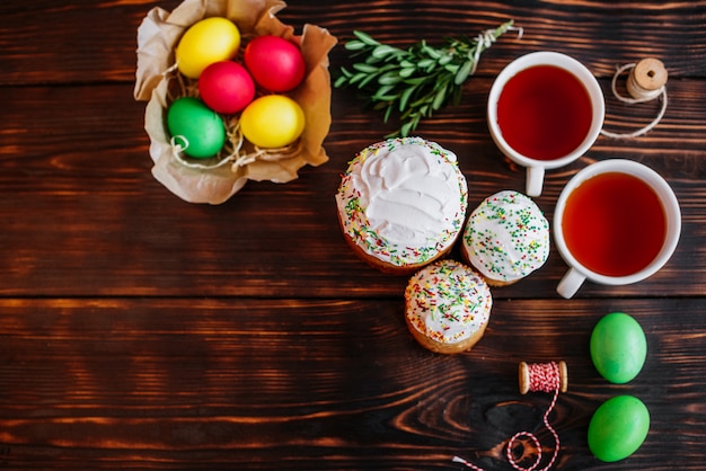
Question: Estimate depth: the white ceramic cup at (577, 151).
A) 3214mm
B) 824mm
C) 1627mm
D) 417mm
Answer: B) 824mm

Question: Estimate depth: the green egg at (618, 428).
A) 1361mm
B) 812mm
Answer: B) 812mm

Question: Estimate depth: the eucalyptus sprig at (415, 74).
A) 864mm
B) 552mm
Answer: A) 864mm

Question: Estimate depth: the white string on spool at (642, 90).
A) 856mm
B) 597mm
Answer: A) 856mm

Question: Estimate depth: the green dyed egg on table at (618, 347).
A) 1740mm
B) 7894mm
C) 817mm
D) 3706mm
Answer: C) 817mm

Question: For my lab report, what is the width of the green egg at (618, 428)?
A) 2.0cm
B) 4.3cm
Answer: B) 4.3cm

